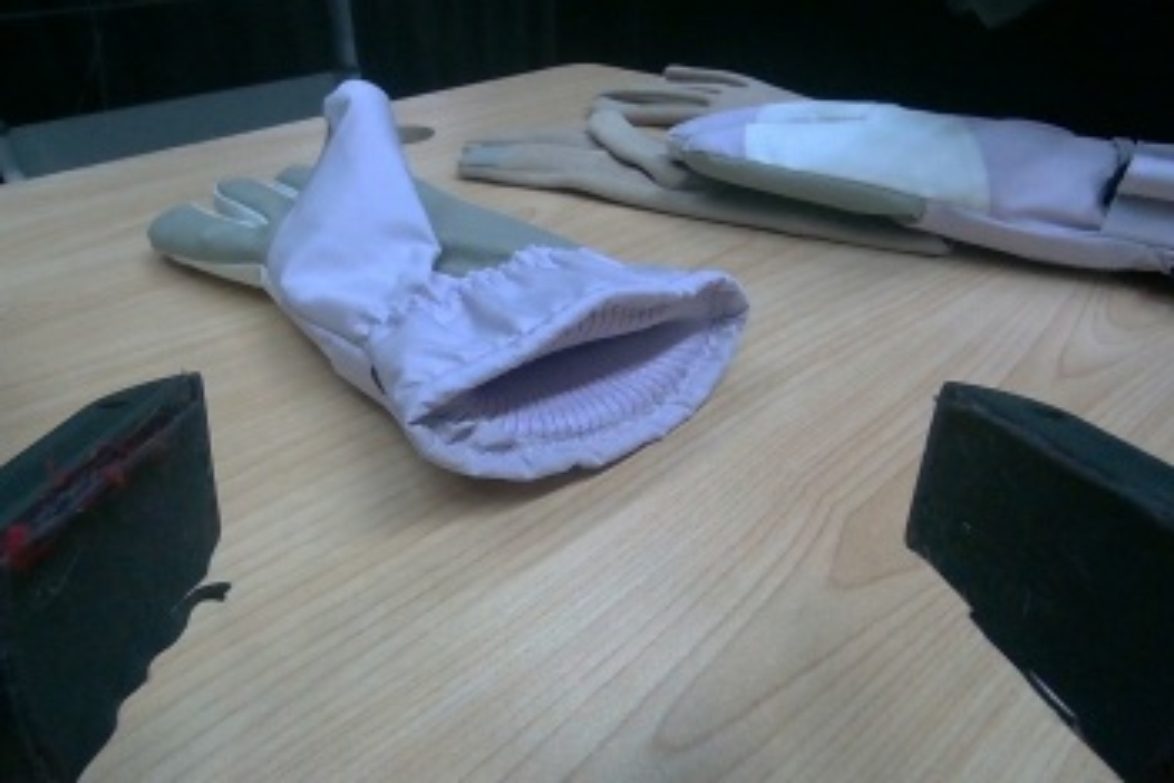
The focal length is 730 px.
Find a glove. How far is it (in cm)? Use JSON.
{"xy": [1048, 195], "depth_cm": 26.8}
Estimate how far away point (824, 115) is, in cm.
31.3
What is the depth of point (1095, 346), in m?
0.239
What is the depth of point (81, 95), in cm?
111.2
